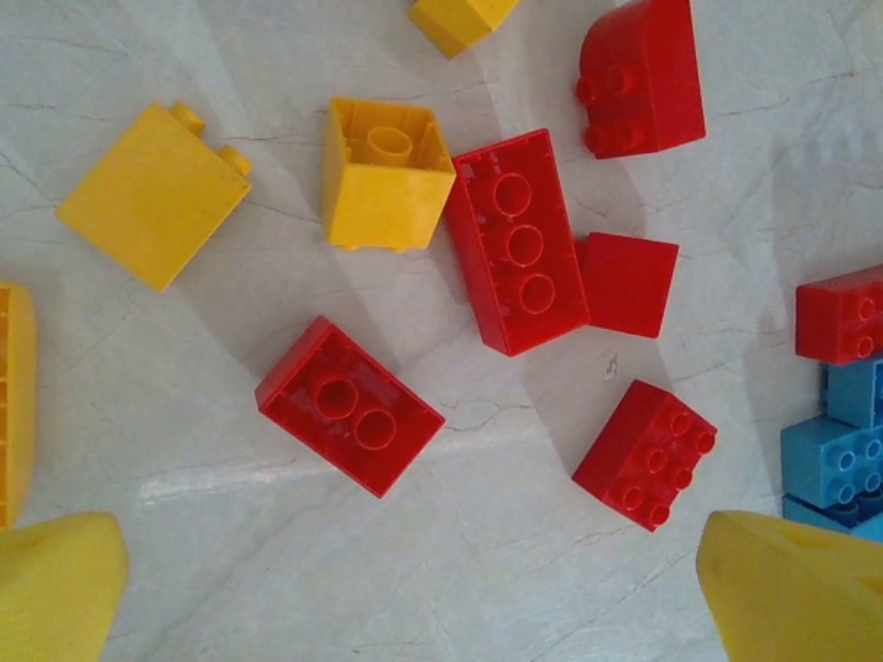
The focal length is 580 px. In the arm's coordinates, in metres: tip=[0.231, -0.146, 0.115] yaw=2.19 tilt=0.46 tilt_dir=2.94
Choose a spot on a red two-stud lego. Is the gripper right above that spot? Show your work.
Red two-stud lego: pixel (325, 392)
Spot straight below the gripper: (317, 410)
Offset right in the image ≈ 0.002 m
Offset up in the image ≈ 0.005 m
Image right, in the arm's axes = (cos(yaw), sin(yaw)) = (cos(2.19), sin(2.19)) = (-0.580, 0.814)
Image up, in the arm's axes = (-sin(yaw), cos(yaw)) = (-0.814, -0.580)
Move = offset right * image right + offset up * image up = 0.002 * (-0.580, 0.814) + 0.005 * (-0.814, -0.580) = (-0.005, -0.001) m
Goal = tip + move = (0.231, -0.146) + (-0.005, -0.001) = (0.226, -0.147) m
Length of the move = sqrt((-0.005)^2 + (-0.001)^2) = 0.005 m
Lined up (within 0.02 m)? 0.005 < 0.02, so yes
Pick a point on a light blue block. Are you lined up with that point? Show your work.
Light blue block: pixel (832, 461)
Spot straight below the gripper: (317, 410)
Offset right in the image ≈ 0.222 m
Offset up in the image ≈ -0.047 m
Image right, in the arm's axes = (cos(yaw), sin(yaw)) = (cos(2.19), sin(2.19)) = (-0.580, 0.814)
Image up, in the arm's axes = (-sin(yaw), cos(yaw)) = (-0.814, -0.580)
Move = offset right * image right + offset up * image up = 0.222 * (-0.580, 0.814) + (-0.047) * (-0.814, -0.580) = (-0.091, 0.208) m
Goal = tip + move = (0.231, -0.146) + (-0.091, 0.208) = (0.140, 0.062) m
Length of the move = sqrt((-0.091)^2 + 0.208^2) = 0.227 m
Lined up (within 0.02 m)? 0.227 >= 0.02, so no
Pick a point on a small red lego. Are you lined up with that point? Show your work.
Small red lego: pixel (638, 89)
Spot straight below the gripper: (317, 410)
Offset right in the image ≈ 0.098 m
Offset up in the image ≈ 0.093 m
Image right, in the arm's axes = (cos(yaw), sin(yaw)) = (cos(2.19), sin(2.19)) = (-0.580, 0.814)
Image up, in the arm's axes = (-sin(yaw), cos(yaw)) = (-0.814, -0.580)
Move = offset right * image right + offset up * image up = 0.098 * (-0.580, 0.814) + 0.093 * (-0.814, -0.580) = (-0.133, 0.026) m
Goal = tip + move = (0.231, -0.146) + (-0.133, 0.026) = (0.098, -0.120) m
Length of the move = sqrt((-0.133)^2 + 0.026^2) = 0.136 m
Lined up (within 0.02 m)? 0.136 >= 0.02, so no
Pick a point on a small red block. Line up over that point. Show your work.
Small red block: pixel (627, 272)
Spot straight below the gripper: (317, 410)
Offset right in the image ≈ 0.104 m
Offset up in the image ≈ 0.037 m
Image right, in the arm's axes = (cos(yaw), sin(yaw)) = (cos(2.19), sin(2.19)) = (-0.580, 0.814)
Image up, in the arm's axes = (-sin(yaw), cos(yaw)) = (-0.814, -0.580)
Move = offset right * image right + offset up * image up = 0.104 * (-0.580, 0.814) + 0.037 * (-0.814, -0.580) = (-0.090, 0.063) m
Goal = tip + move = (0.231, -0.146) + (-0.090, 0.063) = (0.141, -0.083) m
Length of the move = sqrt((-0.090)^2 + 0.063^2) = 0.110 m
Lined up to begin with (within 0.02 m)? 0.110 >= 0.02, so no
